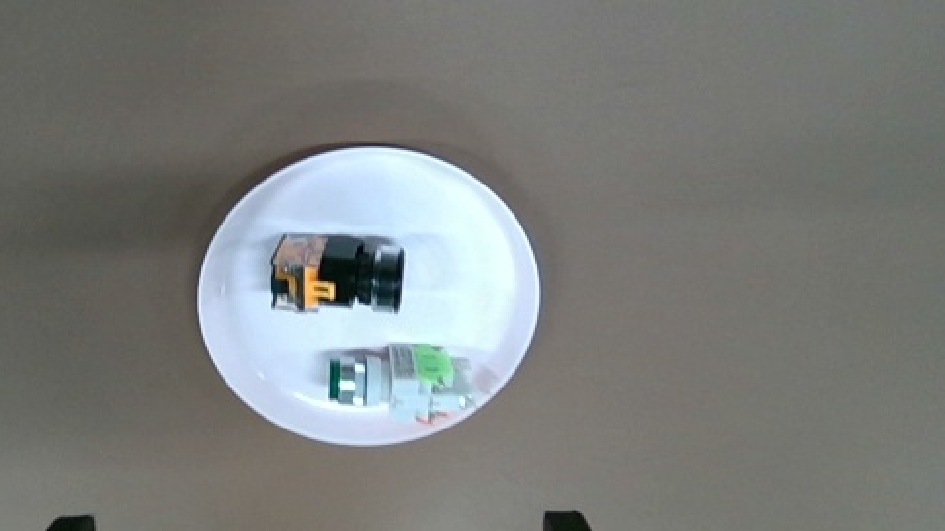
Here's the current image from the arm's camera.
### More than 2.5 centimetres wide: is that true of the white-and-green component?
yes

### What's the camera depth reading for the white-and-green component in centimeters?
41.2 centimetres

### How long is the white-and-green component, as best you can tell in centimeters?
8.0 centimetres

